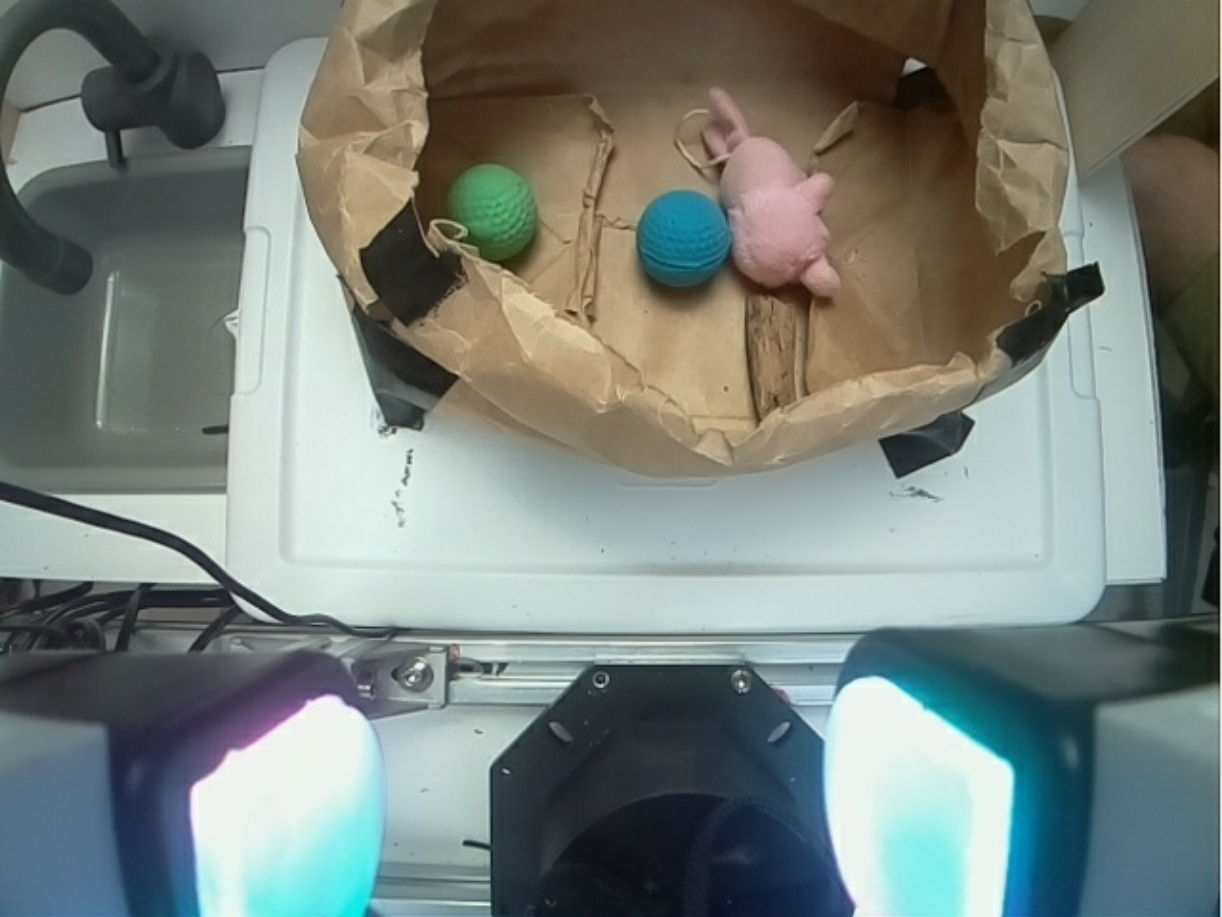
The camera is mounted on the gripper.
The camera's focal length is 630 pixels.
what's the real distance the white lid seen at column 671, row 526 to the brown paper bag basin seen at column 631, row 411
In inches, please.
4.9 inches
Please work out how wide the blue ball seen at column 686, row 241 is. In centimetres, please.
4.1 centimetres
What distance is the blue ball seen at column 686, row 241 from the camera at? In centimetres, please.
26.2 centimetres
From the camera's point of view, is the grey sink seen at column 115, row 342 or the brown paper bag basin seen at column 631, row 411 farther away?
The grey sink
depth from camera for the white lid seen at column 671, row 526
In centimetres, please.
28.3 centimetres
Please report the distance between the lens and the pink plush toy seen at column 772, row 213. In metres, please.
0.262 metres
